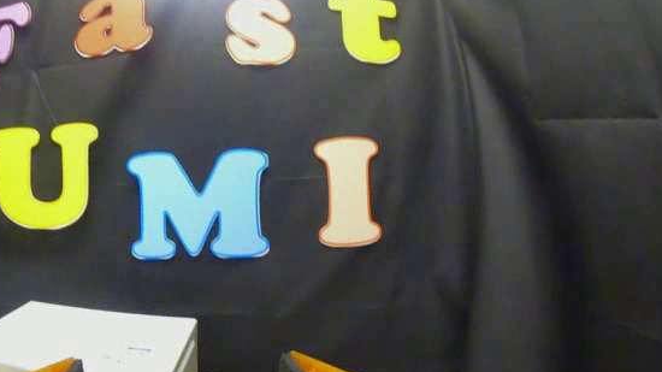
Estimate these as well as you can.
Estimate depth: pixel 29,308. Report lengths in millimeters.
585 millimeters, roughly.

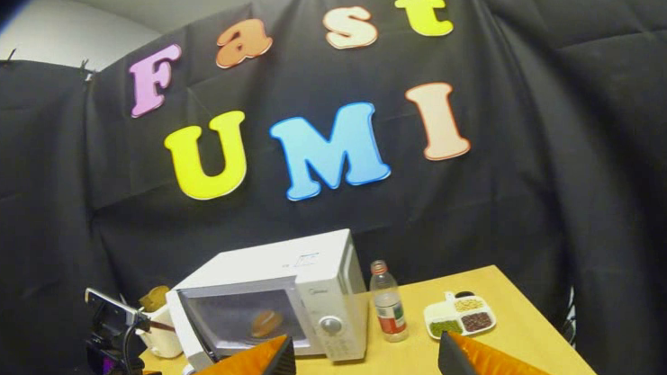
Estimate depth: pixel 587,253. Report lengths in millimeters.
518 millimeters, roughly.

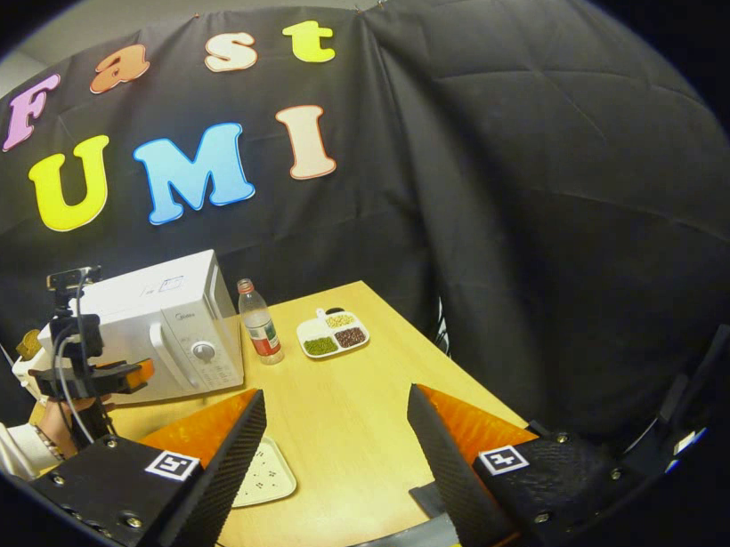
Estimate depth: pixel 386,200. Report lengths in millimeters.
926 millimeters, roughly.

